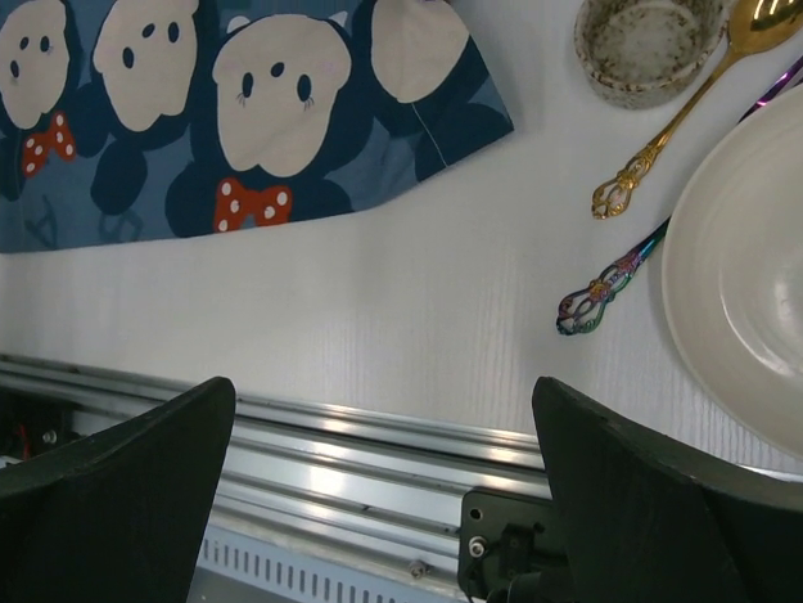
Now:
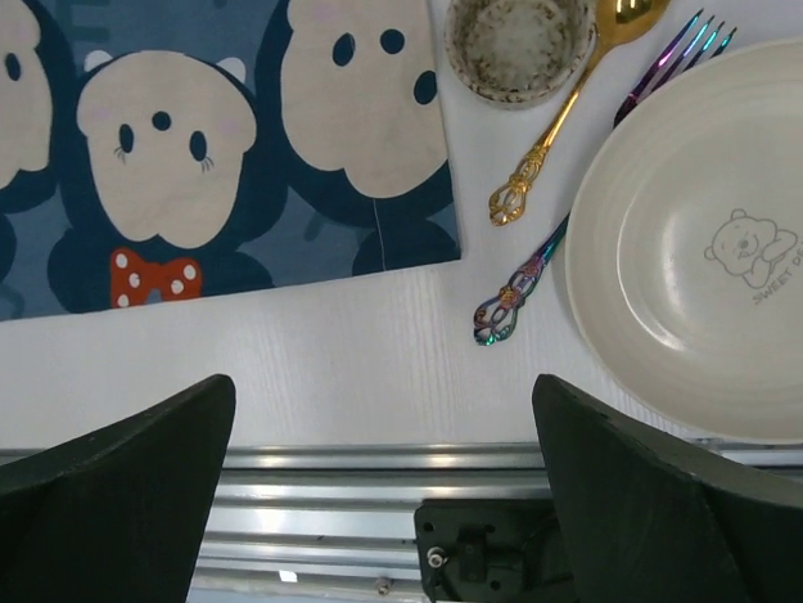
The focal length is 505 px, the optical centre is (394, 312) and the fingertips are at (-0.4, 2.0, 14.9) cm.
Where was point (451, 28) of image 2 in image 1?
[583, 21]
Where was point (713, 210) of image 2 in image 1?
out of view
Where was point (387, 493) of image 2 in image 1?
[442, 473]
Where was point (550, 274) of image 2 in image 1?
[645, 272]
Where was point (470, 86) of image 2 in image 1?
[592, 74]
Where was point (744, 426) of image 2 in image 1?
out of view
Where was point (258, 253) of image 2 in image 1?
[342, 180]
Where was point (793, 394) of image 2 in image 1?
out of view
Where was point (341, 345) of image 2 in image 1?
[422, 314]
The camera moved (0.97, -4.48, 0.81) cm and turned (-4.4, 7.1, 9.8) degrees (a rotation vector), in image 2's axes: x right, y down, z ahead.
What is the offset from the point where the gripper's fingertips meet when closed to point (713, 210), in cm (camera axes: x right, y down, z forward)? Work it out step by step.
In image 1: out of view, so can't triangulate
Estimated depth: about 26.7 cm
Right of the camera: about 17.1 cm
Down from the camera: about -5.5 cm
Offset = (right, down, depth) - fingertips = (17.1, -5.5, 26.7) - (-0.4, 2.0, 14.9) = (17.5, -7.5, 11.8) cm
Between the fingers? no
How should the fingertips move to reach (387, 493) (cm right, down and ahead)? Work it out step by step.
In image 1: (442, 473)
Lens distortion: small
With the camera's turn undone = (442, 473) rotated by (4.4, -7.1, -9.8) degrees = (402, 425)
Disparity in y = 425 - 493 = -68 px
Pixels from centre = 425 - 312 = 113 px
Depth = (focal length * move down - pixels from centre * move ahead) / disparity = (505 * (-4.48) - 113 * 0.81) / (-68) = (-2262.4 - 91.53) / (-68) = -2353.93 / (-68) = 34.6 cm
Right of the camera = (x - centre x) * depth / focal length = (387 - 394) * 34.6 / 505 = -0.5 cm
Down from the camera = (y - centre y) * depth / focal length = (493 - 312) * 34.6 / 505 = 12.4 cm
Offset = (right, down, depth) - fingertips = (-0.5, 12.4, 34.6) - (-0.4, 2.0, 14.9) = (-0.1, 10.4, 19.7) cm
Between the fingers? no
